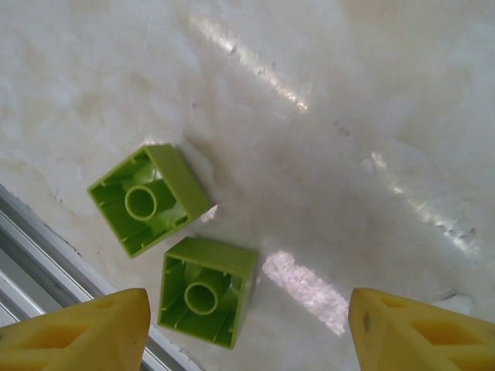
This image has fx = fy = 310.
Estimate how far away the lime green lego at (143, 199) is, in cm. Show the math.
Real size ~ 3.6 cm
Edge pixels: (108, 222), (190, 169)
Size in the image = sqrt((190 - 108)**2 + (222 - 169)**2) = 98 px
Depth = focal length * real size / size in the image = 310 * 3.6 / 98 = 11.4 cm
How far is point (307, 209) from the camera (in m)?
0.12
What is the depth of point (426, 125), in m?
0.10
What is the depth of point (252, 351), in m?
0.13
